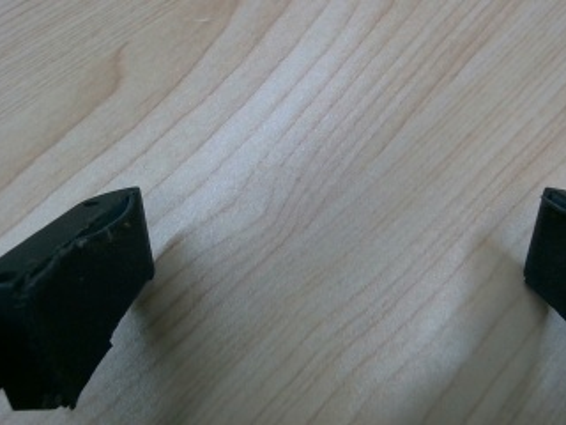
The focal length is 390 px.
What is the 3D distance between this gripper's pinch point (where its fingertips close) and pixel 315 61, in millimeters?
51

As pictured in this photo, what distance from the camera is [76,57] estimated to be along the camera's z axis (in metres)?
0.125

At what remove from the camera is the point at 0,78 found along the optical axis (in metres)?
0.124

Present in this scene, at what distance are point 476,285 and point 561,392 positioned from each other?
0.028 meters

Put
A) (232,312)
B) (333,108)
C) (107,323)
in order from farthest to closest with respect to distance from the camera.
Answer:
(333,108)
(232,312)
(107,323)

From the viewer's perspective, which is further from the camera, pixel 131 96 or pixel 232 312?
pixel 131 96

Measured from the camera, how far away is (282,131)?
4.36 inches

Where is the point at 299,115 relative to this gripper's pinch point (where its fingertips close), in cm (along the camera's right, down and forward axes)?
(-1.3, -3.0, 0.2)

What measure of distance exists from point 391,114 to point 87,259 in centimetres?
8.7

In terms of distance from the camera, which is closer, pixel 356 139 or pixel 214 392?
pixel 214 392

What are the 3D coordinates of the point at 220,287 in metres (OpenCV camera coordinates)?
(-0.015, 0.018, 0.095)

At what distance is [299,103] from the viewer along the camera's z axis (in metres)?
0.114

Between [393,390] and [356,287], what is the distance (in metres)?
0.024

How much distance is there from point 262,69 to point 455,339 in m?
0.093

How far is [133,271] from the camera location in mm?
79

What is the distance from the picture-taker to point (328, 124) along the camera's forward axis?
0.363 ft

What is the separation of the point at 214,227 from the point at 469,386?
0.071 meters

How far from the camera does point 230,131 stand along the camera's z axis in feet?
0.366

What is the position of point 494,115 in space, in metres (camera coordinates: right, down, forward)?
(0.063, -0.029, 0.109)

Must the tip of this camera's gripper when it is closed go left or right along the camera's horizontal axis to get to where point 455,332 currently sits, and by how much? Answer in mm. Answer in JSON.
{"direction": "right", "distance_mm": 22}

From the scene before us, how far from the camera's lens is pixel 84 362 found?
0.065m

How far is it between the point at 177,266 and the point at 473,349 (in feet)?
0.240

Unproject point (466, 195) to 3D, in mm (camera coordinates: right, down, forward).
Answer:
(49, -5, 100)

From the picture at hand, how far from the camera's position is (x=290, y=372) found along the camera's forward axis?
8.6 cm

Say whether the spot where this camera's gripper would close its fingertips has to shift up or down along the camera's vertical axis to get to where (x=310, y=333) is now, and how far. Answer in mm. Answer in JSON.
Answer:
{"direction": "down", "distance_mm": 26}

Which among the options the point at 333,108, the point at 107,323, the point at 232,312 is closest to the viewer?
the point at 107,323
